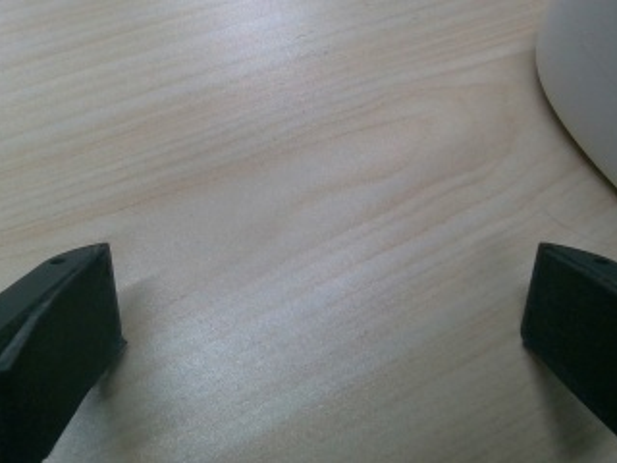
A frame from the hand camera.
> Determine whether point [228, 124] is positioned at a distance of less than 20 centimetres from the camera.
yes
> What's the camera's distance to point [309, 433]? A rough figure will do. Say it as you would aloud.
nine centimetres
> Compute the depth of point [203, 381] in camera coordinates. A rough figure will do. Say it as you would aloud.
ten centimetres
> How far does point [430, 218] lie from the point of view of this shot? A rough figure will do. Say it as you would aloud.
twelve centimetres
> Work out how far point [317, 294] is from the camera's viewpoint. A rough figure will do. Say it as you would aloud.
eleven centimetres
